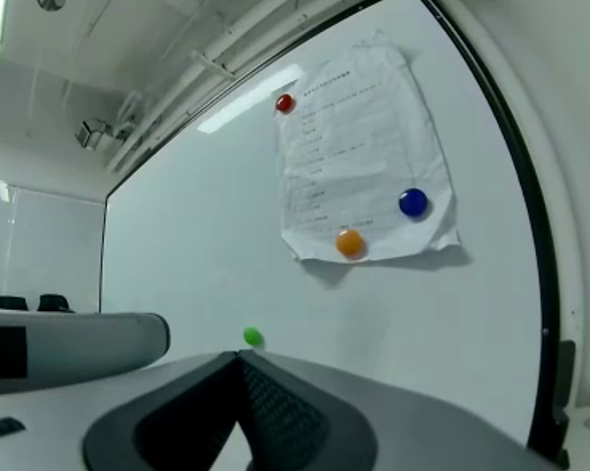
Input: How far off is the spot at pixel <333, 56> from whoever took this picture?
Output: 33.0cm
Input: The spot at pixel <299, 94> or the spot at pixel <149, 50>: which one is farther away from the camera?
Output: the spot at pixel <149, 50>
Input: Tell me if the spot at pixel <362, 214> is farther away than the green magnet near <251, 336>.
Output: no
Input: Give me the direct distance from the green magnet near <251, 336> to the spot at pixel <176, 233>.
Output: 28.8cm
